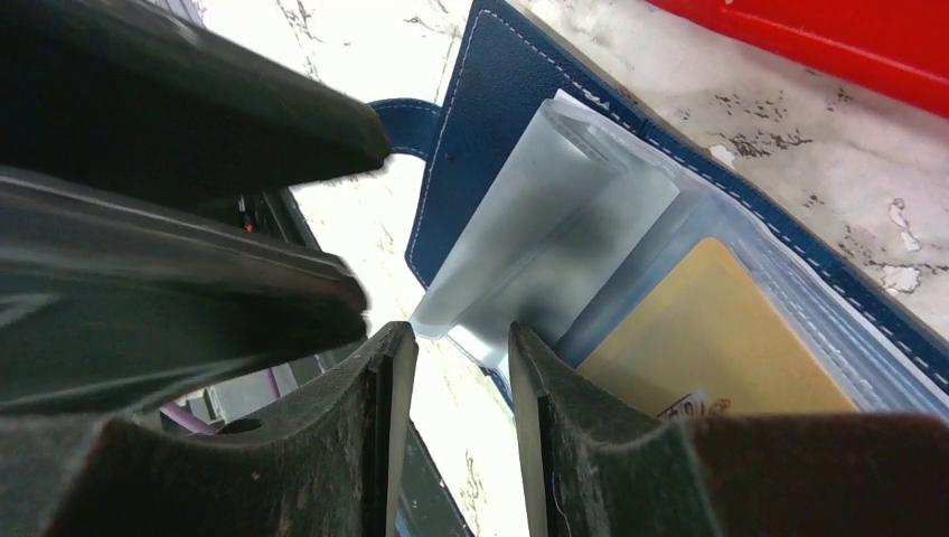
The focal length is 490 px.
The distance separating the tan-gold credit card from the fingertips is 0.075m.
